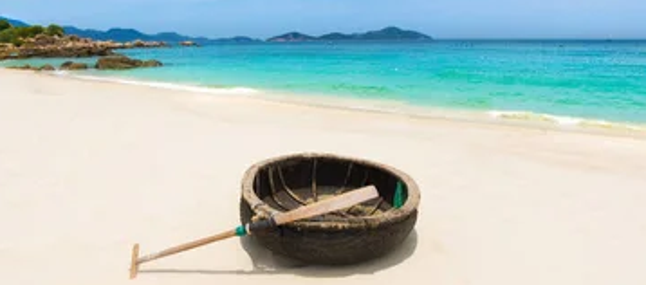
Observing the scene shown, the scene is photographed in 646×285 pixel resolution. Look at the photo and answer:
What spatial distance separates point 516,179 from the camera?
6747mm

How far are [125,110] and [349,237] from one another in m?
8.96

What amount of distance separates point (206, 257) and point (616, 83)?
2468 cm

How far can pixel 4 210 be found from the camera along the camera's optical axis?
16.0ft

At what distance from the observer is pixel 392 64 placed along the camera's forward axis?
4105 cm

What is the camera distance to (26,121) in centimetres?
919

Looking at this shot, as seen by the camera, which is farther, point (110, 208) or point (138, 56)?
point (138, 56)

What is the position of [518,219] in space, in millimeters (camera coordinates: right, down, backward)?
(2178, 854, -5406)

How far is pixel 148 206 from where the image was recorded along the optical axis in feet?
17.3

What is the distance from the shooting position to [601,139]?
9.70m

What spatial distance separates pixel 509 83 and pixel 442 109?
9871 millimetres

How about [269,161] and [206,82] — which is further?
[206,82]

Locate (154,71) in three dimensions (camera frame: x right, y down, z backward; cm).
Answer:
(-1151, -485, -3127)

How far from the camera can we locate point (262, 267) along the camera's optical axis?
4168 mm

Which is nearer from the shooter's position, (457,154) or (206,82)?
(457,154)

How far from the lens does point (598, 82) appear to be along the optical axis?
2418 centimetres

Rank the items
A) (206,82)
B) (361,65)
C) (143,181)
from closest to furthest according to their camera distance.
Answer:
(143,181) < (206,82) < (361,65)

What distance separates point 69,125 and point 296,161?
589cm

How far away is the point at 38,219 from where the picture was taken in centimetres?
475

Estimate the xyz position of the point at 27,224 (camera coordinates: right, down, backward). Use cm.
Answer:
(-298, 83, -462)

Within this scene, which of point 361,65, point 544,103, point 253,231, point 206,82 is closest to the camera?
point 253,231

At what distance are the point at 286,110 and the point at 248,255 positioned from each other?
27.9 feet

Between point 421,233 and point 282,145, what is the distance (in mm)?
3919
